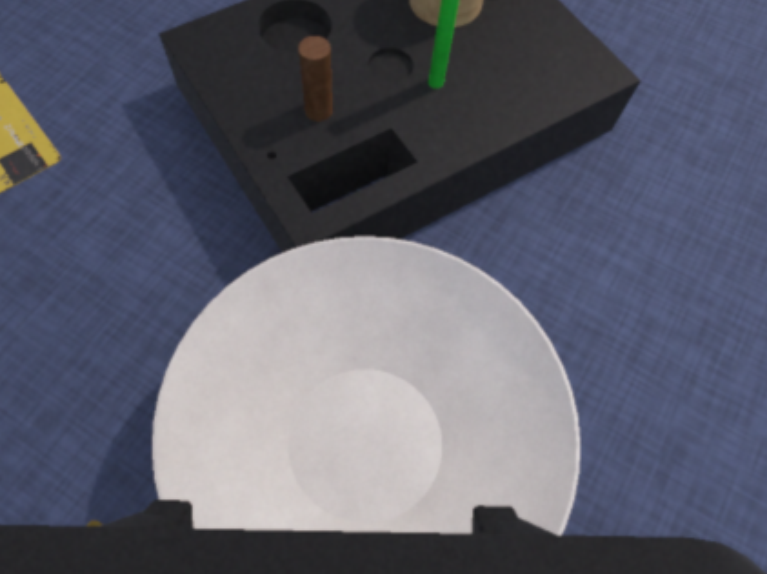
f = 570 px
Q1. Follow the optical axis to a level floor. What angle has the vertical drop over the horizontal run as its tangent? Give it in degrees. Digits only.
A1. 62

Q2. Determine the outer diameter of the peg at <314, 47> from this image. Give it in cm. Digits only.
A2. 1.5

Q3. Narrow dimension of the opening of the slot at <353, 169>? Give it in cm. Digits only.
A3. 2.5

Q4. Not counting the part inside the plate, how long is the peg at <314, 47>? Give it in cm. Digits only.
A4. 3.8

